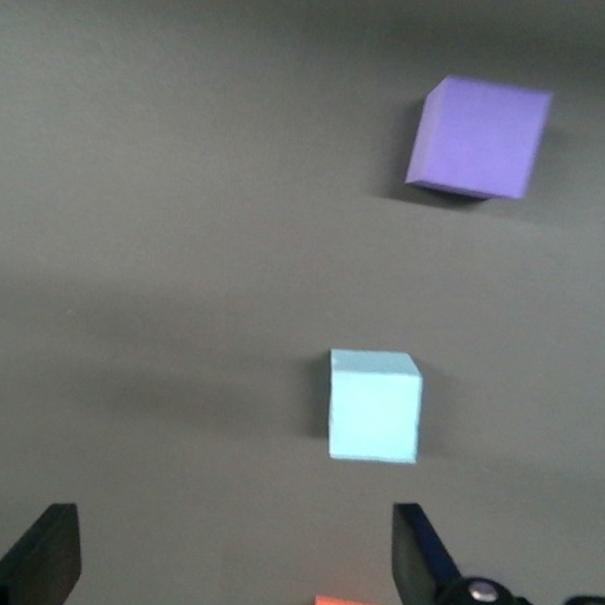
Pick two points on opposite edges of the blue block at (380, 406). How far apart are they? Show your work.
Real span ≈ 5.9 cm
Opposite edges: (331, 404), (419, 408)
Span in the image = √((419 − 331)² + (408 − 404)²) = 88 px
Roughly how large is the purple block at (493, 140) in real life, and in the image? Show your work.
Real span ≈ 7.3 cm
Opposite edges: (419, 125), (536, 149)
Span in the image = √((536 − 419)² + (149 − 125)²) = 119 px
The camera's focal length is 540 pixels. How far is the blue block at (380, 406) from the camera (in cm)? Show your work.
Distance from the camera = focal length × real span / span in the image = 540 × 5.9 / 88 = 36.2 cm
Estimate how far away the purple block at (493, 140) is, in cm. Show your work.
Distance from the camera = focal length × real span / span in the image = 540 × 7.3 / 119 = 33.1 cm
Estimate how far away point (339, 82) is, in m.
0.373
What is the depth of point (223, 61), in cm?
37.8
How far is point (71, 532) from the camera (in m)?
0.148
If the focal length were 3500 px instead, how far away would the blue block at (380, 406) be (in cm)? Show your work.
Distance from the camera = focal length × real span / span in the image = 3500 × 5.9 / 88 = 234.7 cm
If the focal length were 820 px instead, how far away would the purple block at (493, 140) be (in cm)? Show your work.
Distance from the camera = focal length × real span / span in the image = 820 × 7.3 / 119 = 50.3 cm
